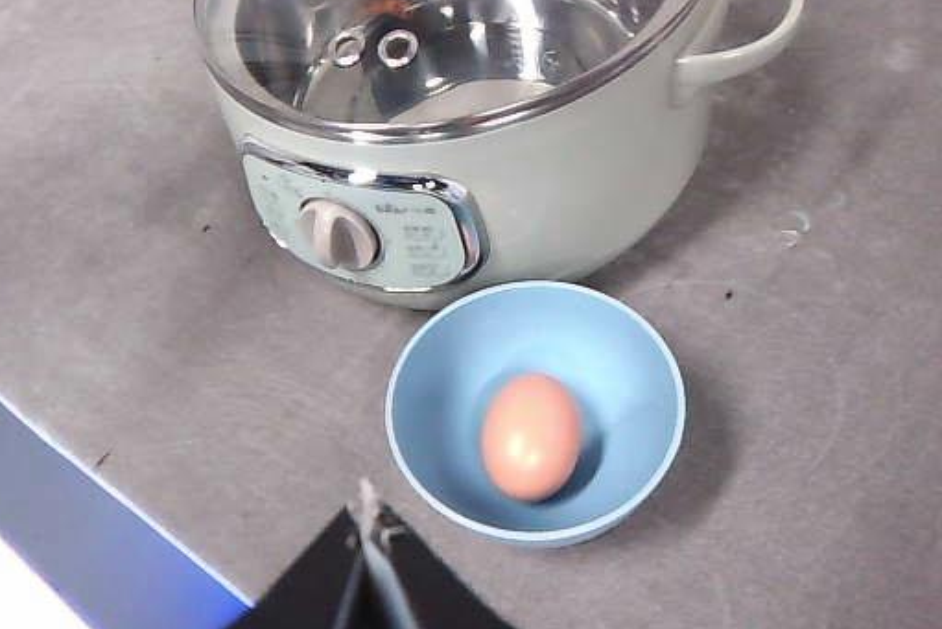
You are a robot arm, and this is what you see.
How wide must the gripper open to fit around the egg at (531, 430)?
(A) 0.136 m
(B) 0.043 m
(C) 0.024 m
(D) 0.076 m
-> (B)
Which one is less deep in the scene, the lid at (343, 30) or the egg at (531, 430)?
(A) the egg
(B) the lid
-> (A)
